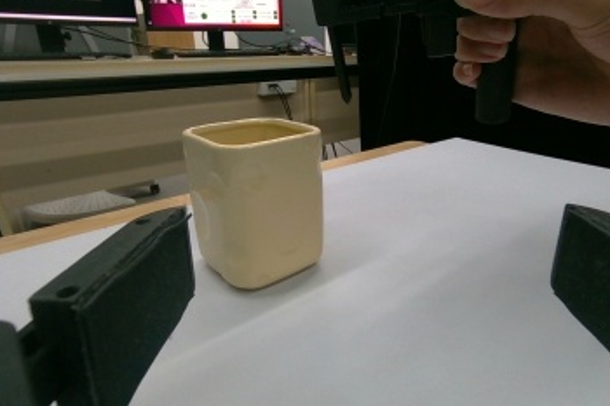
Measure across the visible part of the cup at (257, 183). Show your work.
True size ≈ 13.3 cm
Endpoints: (249, 119), (270, 283)
Apparent size = √((270 − 249)² + (283 − 119)²) = 165 px
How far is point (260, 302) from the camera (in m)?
0.264
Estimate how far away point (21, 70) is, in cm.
106.3
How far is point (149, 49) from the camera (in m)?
1.802
